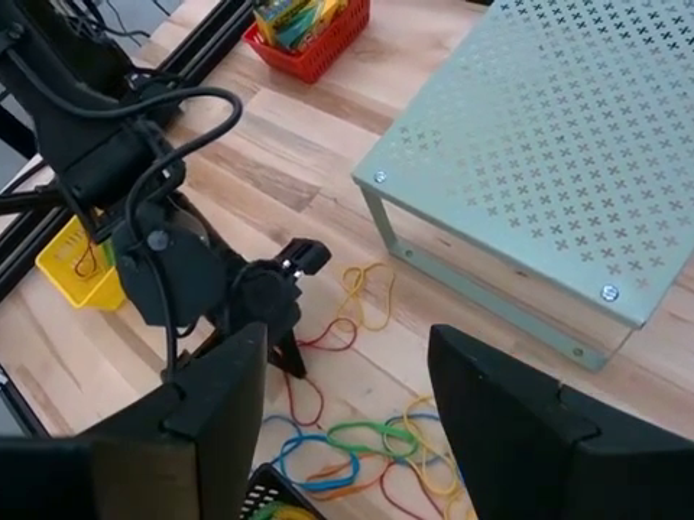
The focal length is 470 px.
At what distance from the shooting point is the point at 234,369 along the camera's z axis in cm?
7.9

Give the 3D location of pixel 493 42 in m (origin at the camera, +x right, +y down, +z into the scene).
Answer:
(0.118, -0.177, 0.394)

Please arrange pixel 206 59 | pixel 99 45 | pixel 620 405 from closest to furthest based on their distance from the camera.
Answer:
pixel 620 405 → pixel 99 45 → pixel 206 59

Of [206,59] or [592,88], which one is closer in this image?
[592,88]

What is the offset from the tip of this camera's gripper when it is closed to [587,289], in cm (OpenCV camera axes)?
(14.1, -0.2, 18.1)

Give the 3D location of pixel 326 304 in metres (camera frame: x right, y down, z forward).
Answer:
(-0.022, 0.045, 0.478)

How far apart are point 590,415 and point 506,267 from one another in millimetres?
403

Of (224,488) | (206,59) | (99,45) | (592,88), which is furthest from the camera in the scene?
(206,59)

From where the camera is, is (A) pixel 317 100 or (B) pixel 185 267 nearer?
(B) pixel 185 267

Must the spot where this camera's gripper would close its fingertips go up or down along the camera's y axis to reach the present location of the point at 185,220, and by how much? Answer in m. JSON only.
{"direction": "up", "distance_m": 0.045}

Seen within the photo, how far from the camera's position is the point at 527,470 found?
0.07 m

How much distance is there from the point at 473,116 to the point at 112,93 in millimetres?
462

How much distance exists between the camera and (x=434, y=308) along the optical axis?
45.0cm

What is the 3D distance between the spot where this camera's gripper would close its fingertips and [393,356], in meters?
0.34

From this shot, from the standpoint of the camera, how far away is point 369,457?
404 millimetres

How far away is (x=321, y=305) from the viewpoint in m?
0.48

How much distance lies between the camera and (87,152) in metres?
0.30

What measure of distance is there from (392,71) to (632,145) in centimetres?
34.1

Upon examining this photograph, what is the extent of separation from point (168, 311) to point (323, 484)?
0.22 metres

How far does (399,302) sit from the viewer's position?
1.513ft

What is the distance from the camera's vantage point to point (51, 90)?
0.29 metres

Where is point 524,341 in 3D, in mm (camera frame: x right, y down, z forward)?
(152, 71, 420)

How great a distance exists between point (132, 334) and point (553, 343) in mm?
432

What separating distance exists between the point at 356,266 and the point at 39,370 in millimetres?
396

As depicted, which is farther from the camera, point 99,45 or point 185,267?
point 99,45

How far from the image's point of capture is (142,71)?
64.6cm

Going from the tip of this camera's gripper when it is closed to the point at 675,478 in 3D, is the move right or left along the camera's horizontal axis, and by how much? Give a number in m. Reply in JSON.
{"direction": "right", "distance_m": 0.030}
